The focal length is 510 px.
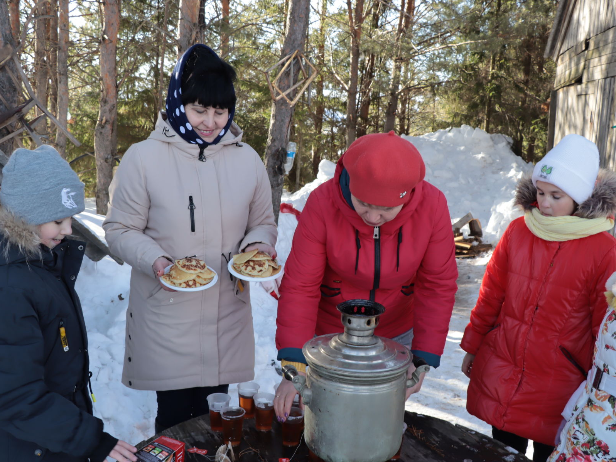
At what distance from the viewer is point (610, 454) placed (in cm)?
184

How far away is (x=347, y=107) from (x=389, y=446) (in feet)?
50.2

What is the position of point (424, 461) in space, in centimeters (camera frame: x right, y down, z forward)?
(42, 84, 184)

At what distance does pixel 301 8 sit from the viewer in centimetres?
690

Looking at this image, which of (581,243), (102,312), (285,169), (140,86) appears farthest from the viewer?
(140,86)

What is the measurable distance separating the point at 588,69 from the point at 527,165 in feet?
20.1

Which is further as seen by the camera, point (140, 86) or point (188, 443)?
point (140, 86)

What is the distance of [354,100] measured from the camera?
15132 mm

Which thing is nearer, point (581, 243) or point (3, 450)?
point (3, 450)

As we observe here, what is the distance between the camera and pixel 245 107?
16.2 m

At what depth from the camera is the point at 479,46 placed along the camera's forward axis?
41.4 ft

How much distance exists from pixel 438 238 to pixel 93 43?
1516 cm

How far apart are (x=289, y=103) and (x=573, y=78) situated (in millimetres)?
5417

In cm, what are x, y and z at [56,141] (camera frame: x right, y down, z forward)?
(-557, -198, 1123)

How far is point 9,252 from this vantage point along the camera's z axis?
5.58ft

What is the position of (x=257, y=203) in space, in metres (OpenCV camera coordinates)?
(-0.27, -0.15, 2.71)

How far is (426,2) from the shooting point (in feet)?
37.0

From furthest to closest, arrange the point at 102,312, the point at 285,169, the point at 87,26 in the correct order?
the point at 87,26, the point at 285,169, the point at 102,312

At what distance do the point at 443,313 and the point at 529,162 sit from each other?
14.2 m

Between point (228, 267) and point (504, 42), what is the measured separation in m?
12.5

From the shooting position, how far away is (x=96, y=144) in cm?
998

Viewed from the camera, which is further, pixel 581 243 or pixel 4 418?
pixel 581 243

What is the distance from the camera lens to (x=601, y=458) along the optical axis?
6.11ft
